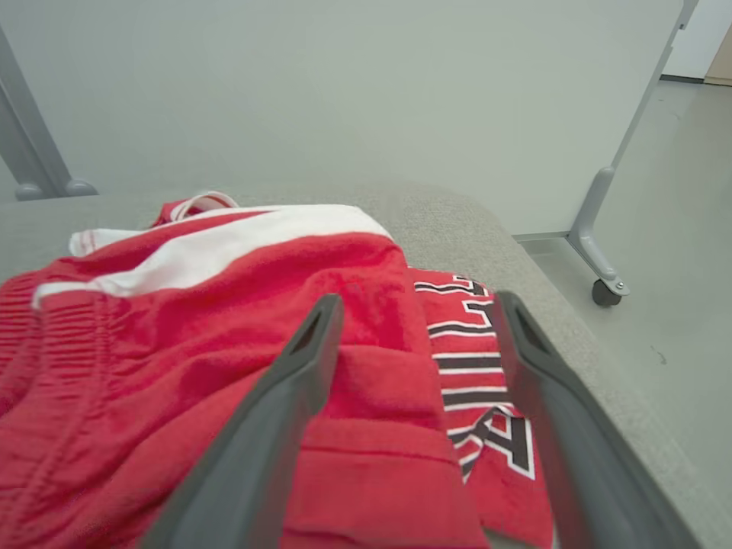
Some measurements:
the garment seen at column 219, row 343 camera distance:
14.3 cm.
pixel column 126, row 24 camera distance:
48.1 cm.
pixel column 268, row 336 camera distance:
14.7 cm.
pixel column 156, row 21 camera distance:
48.4 cm.
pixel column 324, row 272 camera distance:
17.6 cm.
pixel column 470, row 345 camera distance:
17.6 cm.
